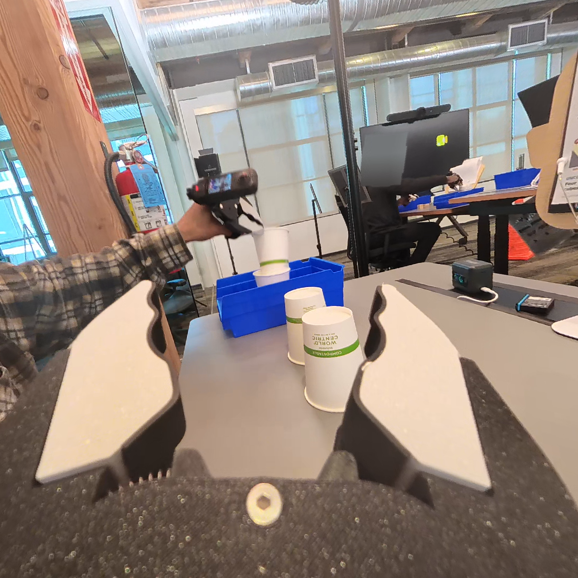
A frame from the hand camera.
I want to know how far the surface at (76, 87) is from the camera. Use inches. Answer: 27.7 inches
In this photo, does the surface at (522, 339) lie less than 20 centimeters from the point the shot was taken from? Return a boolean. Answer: false
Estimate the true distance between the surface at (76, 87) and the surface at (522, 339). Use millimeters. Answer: 1057 millimeters
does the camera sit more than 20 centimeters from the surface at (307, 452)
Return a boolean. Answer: true
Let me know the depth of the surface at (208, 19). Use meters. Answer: 2.788 meters
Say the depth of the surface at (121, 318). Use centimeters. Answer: 9.3 centimeters
